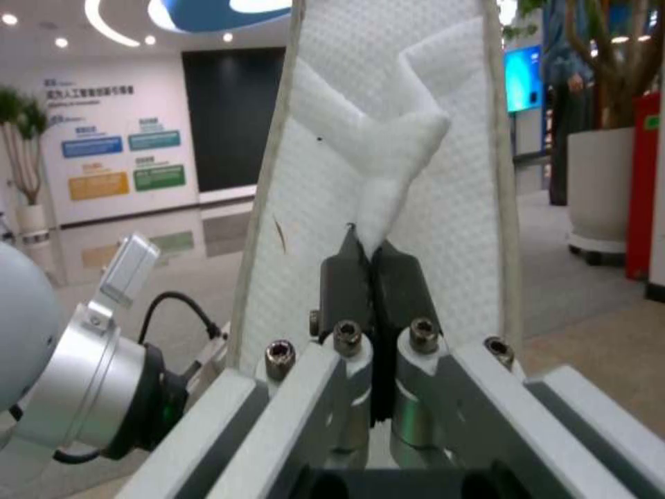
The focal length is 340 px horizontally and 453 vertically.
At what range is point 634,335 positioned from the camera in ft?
3.621

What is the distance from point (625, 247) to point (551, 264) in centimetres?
31.8

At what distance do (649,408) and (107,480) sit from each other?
132.1 centimetres

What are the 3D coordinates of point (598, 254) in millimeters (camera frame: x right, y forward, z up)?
(1400, 1751, -25)

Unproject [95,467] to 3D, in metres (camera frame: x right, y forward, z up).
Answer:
(-0.606, 0.853, -0.420)

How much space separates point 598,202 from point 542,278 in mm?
444

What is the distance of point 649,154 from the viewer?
143.4 centimetres

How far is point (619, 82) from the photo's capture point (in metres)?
1.696

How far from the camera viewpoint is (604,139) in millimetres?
1636

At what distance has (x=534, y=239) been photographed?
229.4 centimetres

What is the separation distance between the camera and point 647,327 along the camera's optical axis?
112.9cm

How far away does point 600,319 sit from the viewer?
1229mm

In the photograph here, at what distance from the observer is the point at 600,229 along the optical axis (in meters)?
1.731

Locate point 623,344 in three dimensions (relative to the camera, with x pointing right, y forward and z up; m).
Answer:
(0.928, 1.060, -0.231)

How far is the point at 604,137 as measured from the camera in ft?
5.357
